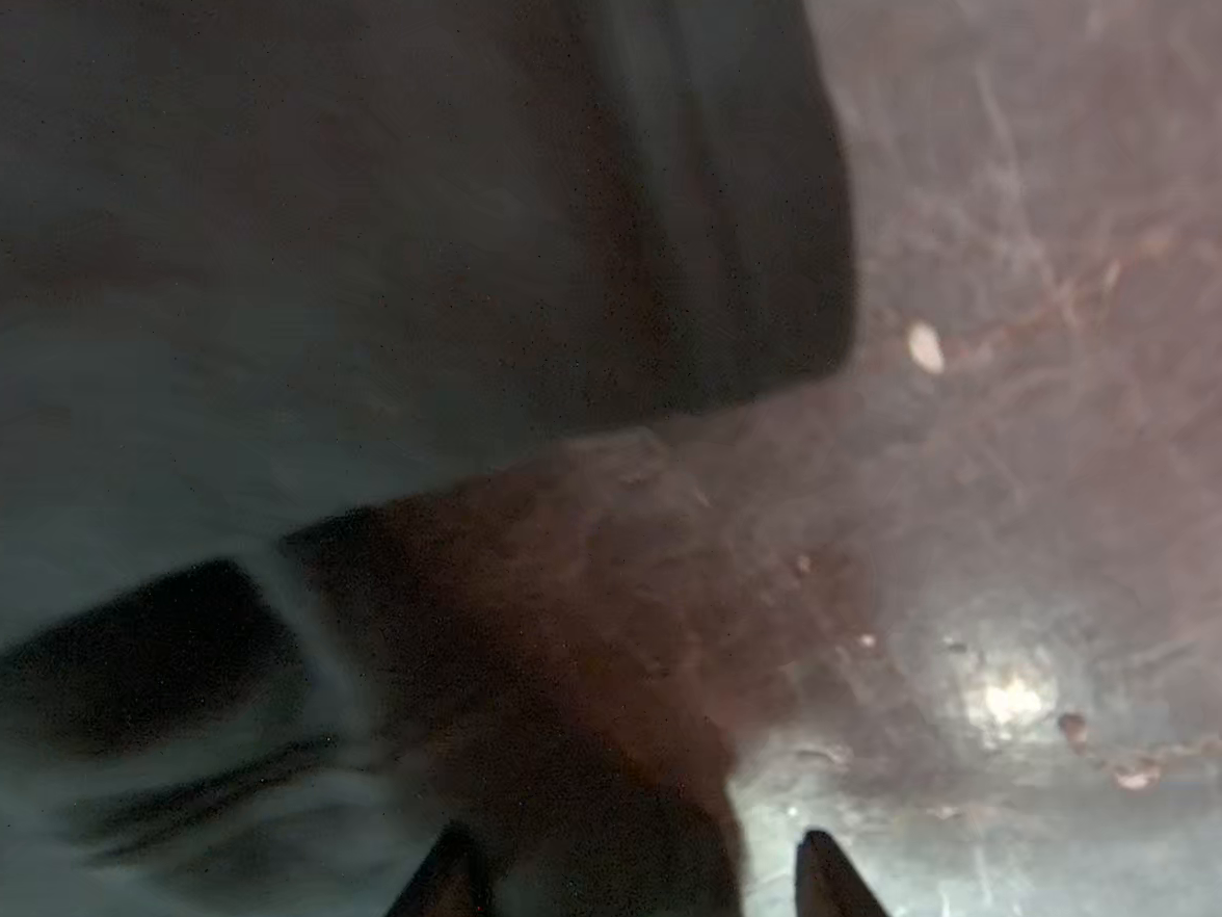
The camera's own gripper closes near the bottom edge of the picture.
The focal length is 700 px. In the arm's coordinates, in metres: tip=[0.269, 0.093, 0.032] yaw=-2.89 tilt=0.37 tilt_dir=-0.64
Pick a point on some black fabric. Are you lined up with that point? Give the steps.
Black fabric: at (154, 284)
Going straight down, the gripper lands at: (639, 817)
Gap right in the image ≈ -0.042 m
Gap up in the image ≈ 0.072 m
Image right, in the arm's axes = (cos(yaw), sin(yaw)) = (cos(-2.89), sin(-2.89)) = (-0.969, -0.249)
Image up, in the arm's axes = (-sin(yaw), cos(yaw)) = (0.249, -0.969)
Move = gap right · image right + gap up · image up = -0.042 · (-0.969, -0.249) + 0.072 · (0.249, -0.969) = (0.059, -0.059) m
Goal = tip + move = (0.269, 0.093) + (0.059, -0.059) = (0.328, 0.034) m
Distance to move = √(0.059² + (-0.059)²) = 0.083 m
Lined up (within 0.02 m)? 0.083 ≥ 0.02, so no
